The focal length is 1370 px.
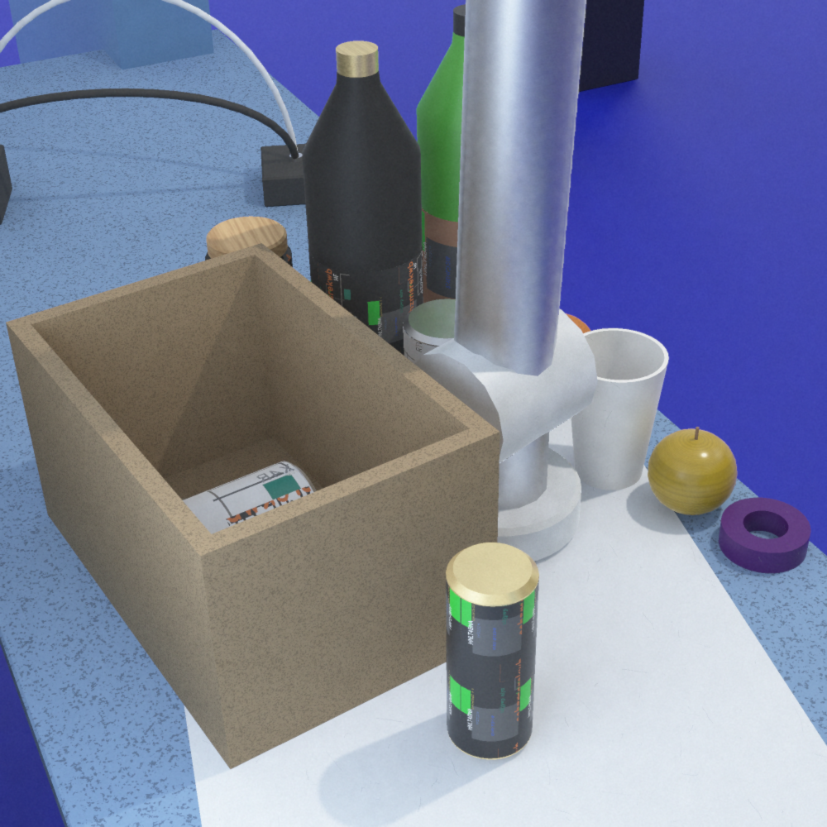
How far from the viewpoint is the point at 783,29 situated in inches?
151.06

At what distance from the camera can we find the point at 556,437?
3.639 ft

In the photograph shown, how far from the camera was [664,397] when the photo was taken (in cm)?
233.8

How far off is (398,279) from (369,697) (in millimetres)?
326

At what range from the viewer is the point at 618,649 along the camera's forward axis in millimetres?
909

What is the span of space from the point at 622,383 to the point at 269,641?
0.335 m

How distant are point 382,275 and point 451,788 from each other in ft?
1.283

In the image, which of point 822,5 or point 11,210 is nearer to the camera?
point 11,210

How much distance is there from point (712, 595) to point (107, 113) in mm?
1065

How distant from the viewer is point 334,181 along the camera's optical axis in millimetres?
984

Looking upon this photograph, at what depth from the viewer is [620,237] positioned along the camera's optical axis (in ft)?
9.262

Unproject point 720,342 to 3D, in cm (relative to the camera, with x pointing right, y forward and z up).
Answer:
(55.7, 248.0, 12.8)

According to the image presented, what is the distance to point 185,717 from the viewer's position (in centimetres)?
86.7

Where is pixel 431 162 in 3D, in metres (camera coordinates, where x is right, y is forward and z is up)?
(0.014, 1.072, 0.197)

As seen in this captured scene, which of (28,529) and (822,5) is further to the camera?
(822,5)

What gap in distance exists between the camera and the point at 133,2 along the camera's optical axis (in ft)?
5.816

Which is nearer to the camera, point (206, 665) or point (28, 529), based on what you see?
point (206, 665)
